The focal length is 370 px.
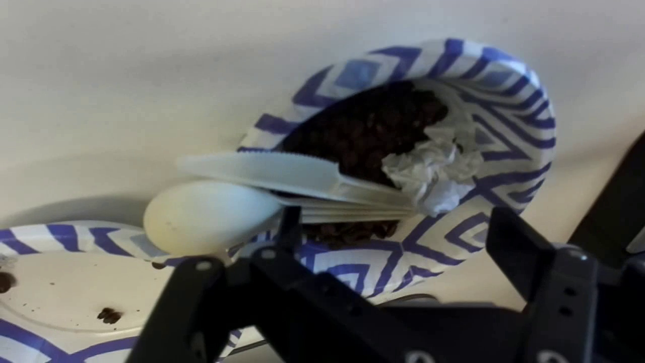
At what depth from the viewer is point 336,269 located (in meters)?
0.188

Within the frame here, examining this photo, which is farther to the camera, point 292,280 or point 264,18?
point 264,18

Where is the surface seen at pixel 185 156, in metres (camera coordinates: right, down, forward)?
(-0.060, -0.012, 0.160)

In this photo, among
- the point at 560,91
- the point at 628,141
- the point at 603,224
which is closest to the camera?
the point at 560,91

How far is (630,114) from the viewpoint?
0.701 feet

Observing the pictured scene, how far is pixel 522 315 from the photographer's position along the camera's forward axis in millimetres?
93

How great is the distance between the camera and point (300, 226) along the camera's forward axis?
14.6 centimetres

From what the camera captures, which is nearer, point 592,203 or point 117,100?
point 117,100

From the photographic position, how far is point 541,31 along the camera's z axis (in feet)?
0.532

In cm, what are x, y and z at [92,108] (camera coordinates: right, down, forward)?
(-8.6, -2.8, 13.7)

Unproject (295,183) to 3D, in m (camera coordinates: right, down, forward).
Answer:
(-0.011, 0.000, 0.137)

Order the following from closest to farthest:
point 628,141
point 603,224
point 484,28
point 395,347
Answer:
point 395,347, point 484,28, point 628,141, point 603,224

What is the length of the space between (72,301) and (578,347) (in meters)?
0.234

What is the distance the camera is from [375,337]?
74mm

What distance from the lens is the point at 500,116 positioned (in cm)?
14.6

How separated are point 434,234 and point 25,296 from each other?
0.708ft

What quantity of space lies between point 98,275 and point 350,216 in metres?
0.140

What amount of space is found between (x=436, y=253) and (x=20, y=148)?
189 millimetres

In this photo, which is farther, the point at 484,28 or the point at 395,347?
the point at 484,28

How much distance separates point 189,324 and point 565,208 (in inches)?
10.87

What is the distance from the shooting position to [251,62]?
0.459ft

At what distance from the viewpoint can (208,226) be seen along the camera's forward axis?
0.137 meters

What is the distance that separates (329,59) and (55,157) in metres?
0.115
